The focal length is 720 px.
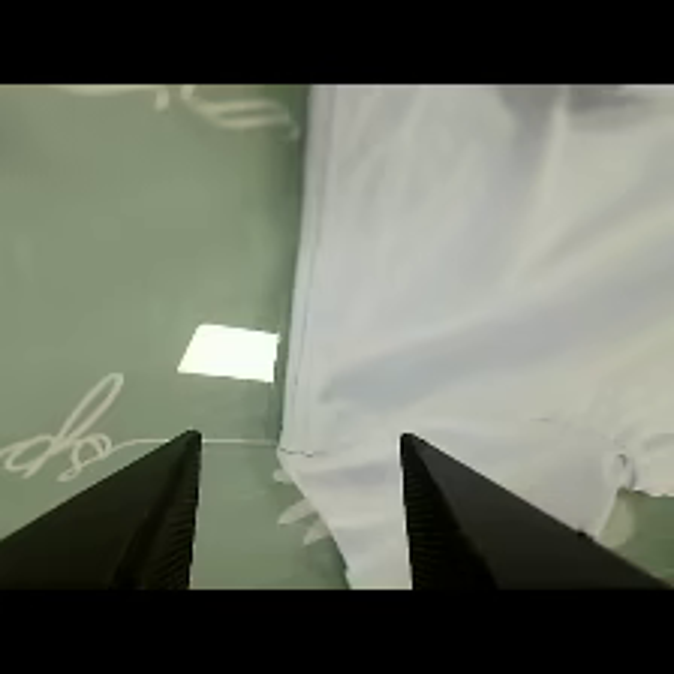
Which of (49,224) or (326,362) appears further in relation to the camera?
(326,362)

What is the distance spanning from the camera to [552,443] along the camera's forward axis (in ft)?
1.136

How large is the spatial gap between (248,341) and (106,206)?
0.215 feet

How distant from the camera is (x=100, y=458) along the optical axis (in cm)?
23.6

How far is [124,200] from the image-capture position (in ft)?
0.606

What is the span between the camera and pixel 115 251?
7.58 inches

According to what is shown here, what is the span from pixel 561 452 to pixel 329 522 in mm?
126

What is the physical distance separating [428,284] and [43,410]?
130 millimetres

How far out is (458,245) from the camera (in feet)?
0.791

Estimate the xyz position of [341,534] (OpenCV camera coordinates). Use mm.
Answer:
(12, 81, 317)

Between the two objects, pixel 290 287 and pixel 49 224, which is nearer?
pixel 49 224

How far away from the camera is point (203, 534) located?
28.0 centimetres

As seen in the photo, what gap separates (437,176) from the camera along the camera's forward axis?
21.9cm

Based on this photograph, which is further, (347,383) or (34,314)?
(347,383)

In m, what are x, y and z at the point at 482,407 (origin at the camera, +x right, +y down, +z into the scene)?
(0.071, 0.025, 0.303)

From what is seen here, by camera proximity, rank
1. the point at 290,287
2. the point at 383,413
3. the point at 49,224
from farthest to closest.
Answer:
the point at 383,413, the point at 290,287, the point at 49,224

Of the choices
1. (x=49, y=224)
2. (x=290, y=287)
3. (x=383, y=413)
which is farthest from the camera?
(x=383, y=413)

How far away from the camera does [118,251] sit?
193mm

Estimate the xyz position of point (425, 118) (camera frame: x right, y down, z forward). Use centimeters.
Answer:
(3.2, -6.5, 20.5)

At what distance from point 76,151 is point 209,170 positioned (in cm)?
3.3

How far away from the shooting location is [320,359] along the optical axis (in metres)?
0.247

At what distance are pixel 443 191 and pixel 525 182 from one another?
3.1 cm

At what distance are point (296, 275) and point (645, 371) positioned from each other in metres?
0.203
